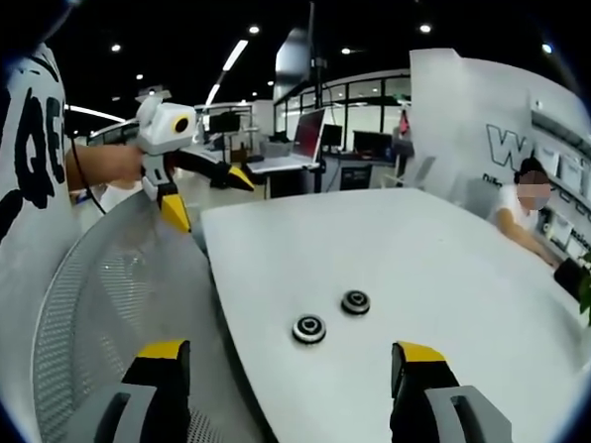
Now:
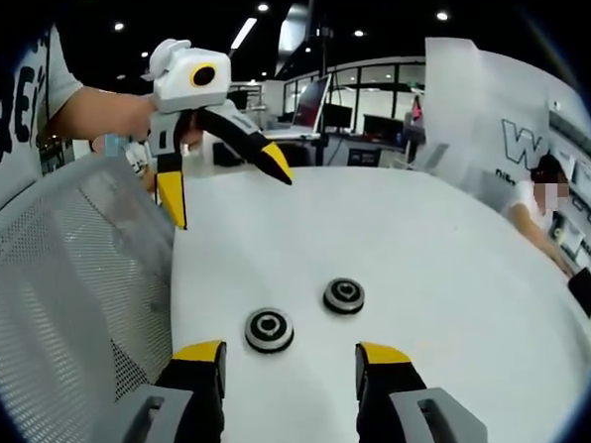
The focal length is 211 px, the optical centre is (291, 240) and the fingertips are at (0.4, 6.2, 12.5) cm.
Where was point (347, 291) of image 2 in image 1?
[358, 299]
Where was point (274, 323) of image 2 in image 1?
[313, 323]
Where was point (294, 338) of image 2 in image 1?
[326, 333]
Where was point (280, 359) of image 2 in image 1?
[317, 348]
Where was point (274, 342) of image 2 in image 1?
[313, 336]
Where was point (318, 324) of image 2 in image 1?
[340, 322]
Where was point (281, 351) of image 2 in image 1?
[318, 342]
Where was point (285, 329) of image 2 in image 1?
[320, 327]
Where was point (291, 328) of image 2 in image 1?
[324, 326]
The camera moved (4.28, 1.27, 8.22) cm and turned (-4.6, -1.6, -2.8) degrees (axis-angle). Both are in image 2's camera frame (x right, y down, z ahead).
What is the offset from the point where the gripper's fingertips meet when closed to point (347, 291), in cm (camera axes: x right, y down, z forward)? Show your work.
In image 1: (358, 299)
Lens distortion: too large to triangulate
Depth by eye ≈ 21.0 cm
Right of the camera ≈ 5.9 cm
Down from the camera ≈ 5.4 cm
Offset = (right, down, depth) - fingertips = (5.9, 5.4, 21.0) - (0.4, 6.2, 12.5) = (5.5, -0.8, 8.5) cm
Between the fingers? no
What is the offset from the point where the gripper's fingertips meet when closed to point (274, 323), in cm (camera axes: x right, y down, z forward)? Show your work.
In image 1: (313, 323)
Lens distortion: small
Without the rotation = (313, 323) rotated by (4.6, 1.6, 2.8) degrees = (315, 305)
Shift in x = 315 - 274 = 41 px
Pixels from centre = 315 - 291 = 24 px
Depth = (focal length * move right - pixels from centre * move ahead) / shift = (211 * 4.28 - 24 * 8.22) / 41 = (903.08 - 197.28) / 41 = 705.8 / 41 = 17.2 cm
Right of the camera ≈ -1.5 cm
Down from the camera ≈ 7.2 cm
Offset = (right, down, depth) - fingertips = (-1.5, 7.2, 17.2) - (0.4, 6.2, 12.5) = (-1.9, 1.0, 4.7) cm
Between the fingers? no
